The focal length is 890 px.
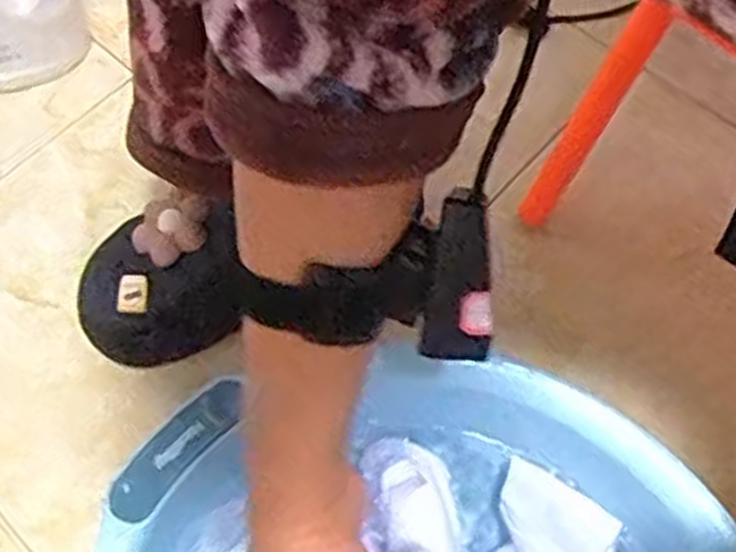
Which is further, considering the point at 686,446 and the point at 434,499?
the point at 686,446

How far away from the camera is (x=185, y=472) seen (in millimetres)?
493

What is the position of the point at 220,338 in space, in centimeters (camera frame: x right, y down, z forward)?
(-11.0, 4.5, 66.1)

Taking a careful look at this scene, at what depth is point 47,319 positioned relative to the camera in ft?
2.241

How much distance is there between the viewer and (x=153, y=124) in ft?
1.653

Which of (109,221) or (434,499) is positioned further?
(109,221)

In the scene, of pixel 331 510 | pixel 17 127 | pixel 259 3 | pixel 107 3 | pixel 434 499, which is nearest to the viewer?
pixel 259 3

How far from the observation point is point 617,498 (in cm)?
54.1

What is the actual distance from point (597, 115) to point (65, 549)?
467 mm

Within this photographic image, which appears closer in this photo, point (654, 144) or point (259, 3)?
point (259, 3)

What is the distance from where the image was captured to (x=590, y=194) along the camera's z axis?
0.743 meters

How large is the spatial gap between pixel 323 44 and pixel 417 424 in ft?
1.059

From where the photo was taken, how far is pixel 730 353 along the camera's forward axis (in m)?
0.702

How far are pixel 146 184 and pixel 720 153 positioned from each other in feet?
1.579

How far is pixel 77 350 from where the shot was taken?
674mm

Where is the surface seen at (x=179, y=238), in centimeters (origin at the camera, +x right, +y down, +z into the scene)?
(-13.1, -2.6, 61.1)

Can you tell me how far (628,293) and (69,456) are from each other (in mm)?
435

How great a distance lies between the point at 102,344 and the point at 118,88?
0.854ft

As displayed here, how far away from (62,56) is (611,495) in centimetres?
56.6

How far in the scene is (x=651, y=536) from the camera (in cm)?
53.3

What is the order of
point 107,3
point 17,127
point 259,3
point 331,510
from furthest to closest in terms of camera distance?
point 107,3, point 17,127, point 331,510, point 259,3

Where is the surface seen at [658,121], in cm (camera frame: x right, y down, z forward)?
(24.4, -13.2, 77.4)

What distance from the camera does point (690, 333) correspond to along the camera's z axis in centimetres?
70.6
